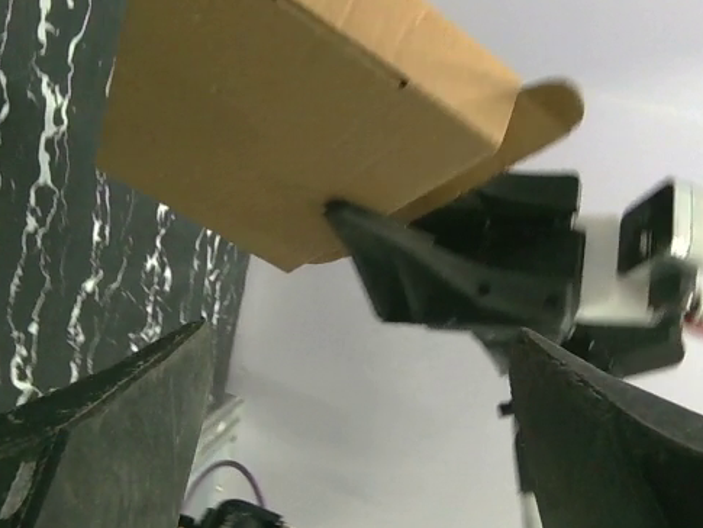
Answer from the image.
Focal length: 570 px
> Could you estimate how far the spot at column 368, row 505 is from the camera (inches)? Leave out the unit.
31.1
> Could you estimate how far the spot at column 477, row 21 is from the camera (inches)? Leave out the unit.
28.5
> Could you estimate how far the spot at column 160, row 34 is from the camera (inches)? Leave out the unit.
7.7
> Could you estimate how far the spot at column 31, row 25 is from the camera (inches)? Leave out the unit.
12.0
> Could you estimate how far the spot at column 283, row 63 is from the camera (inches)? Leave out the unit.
7.5
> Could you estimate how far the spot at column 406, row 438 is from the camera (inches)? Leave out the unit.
30.4
